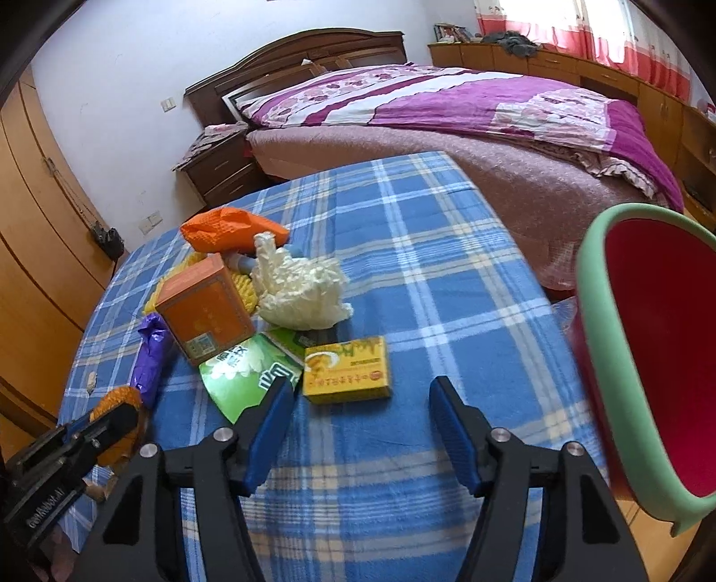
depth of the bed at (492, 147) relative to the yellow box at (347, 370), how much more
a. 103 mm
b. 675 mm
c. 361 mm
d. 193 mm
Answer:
c. 361 mm
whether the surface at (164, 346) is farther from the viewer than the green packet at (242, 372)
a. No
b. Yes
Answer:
b. Yes
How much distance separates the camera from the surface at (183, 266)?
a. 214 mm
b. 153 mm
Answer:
a. 214 mm
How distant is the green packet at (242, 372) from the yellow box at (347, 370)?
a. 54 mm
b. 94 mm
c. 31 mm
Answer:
a. 54 mm
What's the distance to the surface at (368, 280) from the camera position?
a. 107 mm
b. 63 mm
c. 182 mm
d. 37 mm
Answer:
c. 182 mm
